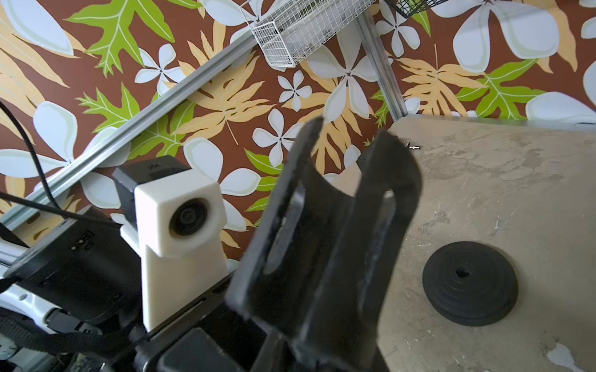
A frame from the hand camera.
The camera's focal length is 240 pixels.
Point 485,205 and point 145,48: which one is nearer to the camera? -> point 485,205
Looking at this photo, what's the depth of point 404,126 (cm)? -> approximately 70.9 cm
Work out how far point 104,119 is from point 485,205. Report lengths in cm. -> approximately 75.3 cm
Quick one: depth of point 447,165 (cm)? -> approximately 49.6 cm
